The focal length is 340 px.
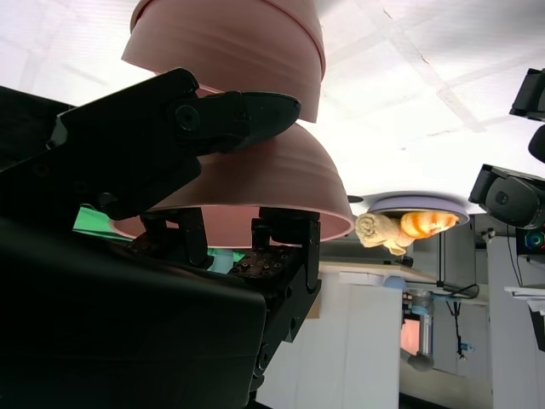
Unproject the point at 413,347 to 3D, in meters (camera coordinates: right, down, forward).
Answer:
(0.940, 0.955, 2.261)

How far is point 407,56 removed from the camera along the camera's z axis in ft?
0.900

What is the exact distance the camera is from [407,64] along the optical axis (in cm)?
28.3

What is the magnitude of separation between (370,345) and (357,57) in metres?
2.046

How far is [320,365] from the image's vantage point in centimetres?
217.5

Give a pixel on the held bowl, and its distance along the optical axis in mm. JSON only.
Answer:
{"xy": [272, 192], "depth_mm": 118}

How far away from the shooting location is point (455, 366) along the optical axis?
11.922 feet

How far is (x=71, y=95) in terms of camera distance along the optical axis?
15.82 inches

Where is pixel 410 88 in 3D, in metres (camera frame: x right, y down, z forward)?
(0.126, -0.110, 0.310)

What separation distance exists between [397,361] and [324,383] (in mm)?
502

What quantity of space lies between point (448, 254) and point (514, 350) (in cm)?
121.4

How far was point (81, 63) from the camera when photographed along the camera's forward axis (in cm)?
33.2

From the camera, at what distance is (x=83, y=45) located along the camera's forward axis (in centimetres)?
30.5

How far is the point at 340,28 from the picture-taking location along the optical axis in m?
0.254

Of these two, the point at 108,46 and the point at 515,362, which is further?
the point at 515,362

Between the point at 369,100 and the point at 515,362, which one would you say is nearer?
the point at 369,100

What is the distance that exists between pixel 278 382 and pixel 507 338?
5.842ft
